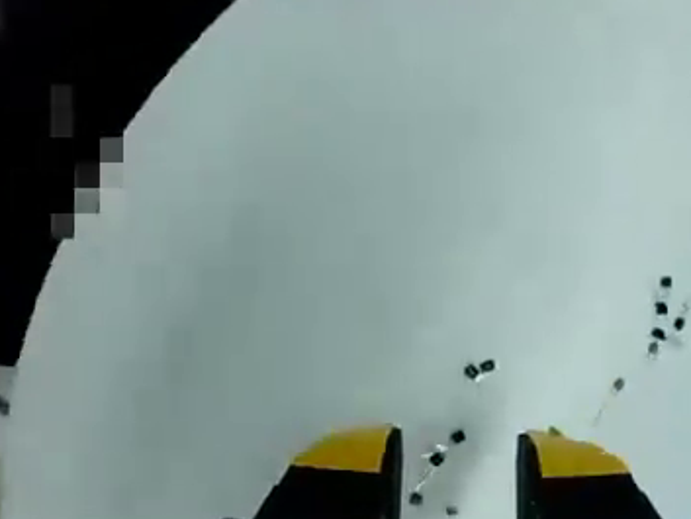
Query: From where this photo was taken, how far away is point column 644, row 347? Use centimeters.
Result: Its depth is about 13.5 cm.
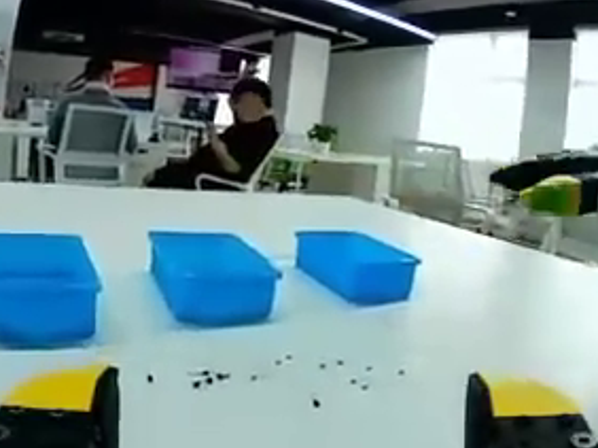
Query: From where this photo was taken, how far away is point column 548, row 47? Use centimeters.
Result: Its depth is about 401.5 cm.
